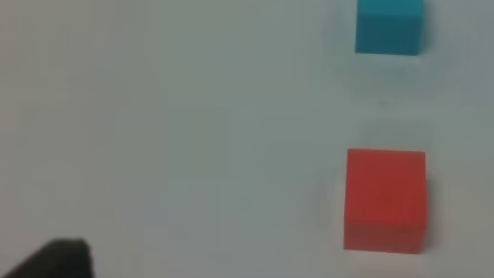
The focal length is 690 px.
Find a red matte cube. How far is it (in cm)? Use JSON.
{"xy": [385, 207], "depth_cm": 34.3}
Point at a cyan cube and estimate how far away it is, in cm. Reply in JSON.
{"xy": [390, 7], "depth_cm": 41.5}
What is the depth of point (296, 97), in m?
0.421
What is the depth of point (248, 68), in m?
0.434
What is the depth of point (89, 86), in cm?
42.6
